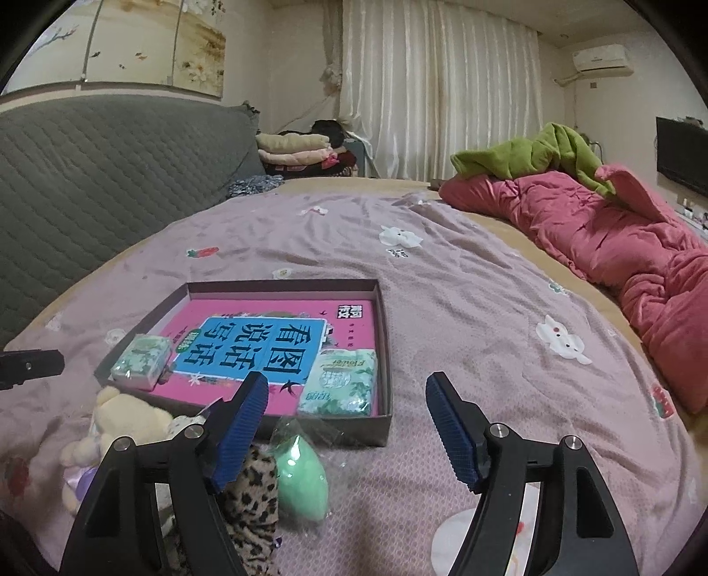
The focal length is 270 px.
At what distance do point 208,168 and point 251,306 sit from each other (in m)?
1.086

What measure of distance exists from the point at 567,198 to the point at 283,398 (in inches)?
35.42

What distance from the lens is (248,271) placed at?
45.6cm

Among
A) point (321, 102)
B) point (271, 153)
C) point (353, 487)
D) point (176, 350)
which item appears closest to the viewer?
point (353, 487)

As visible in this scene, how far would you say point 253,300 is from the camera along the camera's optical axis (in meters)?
0.383

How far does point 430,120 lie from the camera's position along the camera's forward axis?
2.184 m

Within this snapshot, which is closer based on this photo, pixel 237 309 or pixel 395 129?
pixel 237 309

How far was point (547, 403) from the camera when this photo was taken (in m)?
0.200

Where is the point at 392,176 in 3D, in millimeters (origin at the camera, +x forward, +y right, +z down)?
(2585, 447, -1307)

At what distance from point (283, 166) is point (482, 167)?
1364 millimetres

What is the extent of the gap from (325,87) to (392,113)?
2.420ft

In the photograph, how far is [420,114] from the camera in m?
2.172

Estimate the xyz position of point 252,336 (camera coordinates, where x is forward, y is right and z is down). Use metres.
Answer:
(0.306, -0.114, 0.038)

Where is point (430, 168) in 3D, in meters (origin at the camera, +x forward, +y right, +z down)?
(2.467, 0.827, -1.376)

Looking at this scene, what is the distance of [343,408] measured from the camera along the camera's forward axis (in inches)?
7.19

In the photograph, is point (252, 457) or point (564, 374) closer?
point (252, 457)

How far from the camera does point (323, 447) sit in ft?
0.546

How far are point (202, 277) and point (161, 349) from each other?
0.729 ft

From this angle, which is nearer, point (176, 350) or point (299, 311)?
point (176, 350)

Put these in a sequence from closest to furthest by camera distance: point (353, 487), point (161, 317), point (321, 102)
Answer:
point (353, 487), point (161, 317), point (321, 102)

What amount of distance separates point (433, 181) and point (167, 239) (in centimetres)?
129.5

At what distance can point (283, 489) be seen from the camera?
4.88 inches

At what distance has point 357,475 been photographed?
162 millimetres
